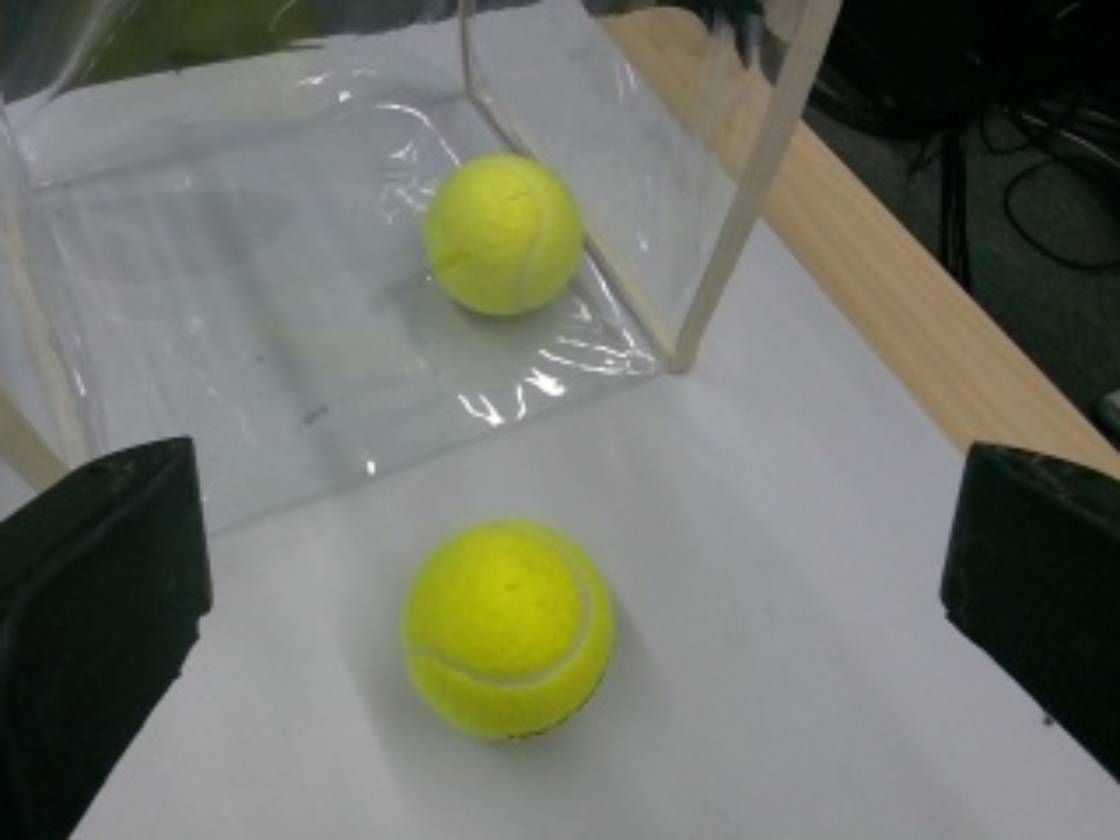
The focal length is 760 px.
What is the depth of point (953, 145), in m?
1.467
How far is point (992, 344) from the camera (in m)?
0.395
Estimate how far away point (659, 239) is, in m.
0.380
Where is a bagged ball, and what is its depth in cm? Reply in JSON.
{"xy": [505, 236], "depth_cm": 29.4}
